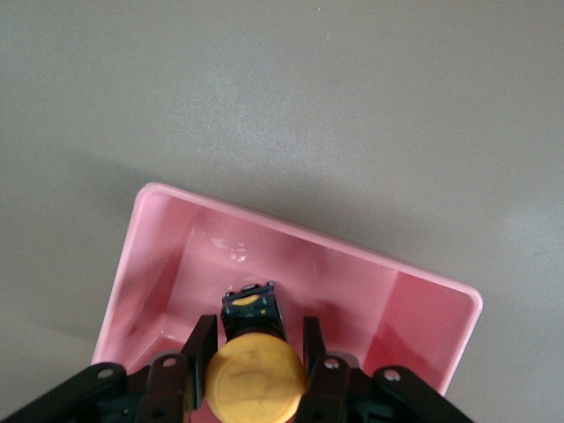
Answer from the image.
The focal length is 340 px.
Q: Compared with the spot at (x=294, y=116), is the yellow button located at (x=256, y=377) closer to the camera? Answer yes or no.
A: yes
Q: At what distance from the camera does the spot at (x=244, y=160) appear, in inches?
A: About 7.8 inches from the camera.
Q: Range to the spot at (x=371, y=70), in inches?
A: 7.6 inches, roughly.
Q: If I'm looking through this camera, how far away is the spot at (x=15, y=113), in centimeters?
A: Maybe 19.3 centimeters.
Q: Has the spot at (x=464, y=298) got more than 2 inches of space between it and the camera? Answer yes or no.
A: yes
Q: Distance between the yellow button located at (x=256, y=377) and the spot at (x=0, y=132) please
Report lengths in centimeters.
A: Around 19.9 centimeters.
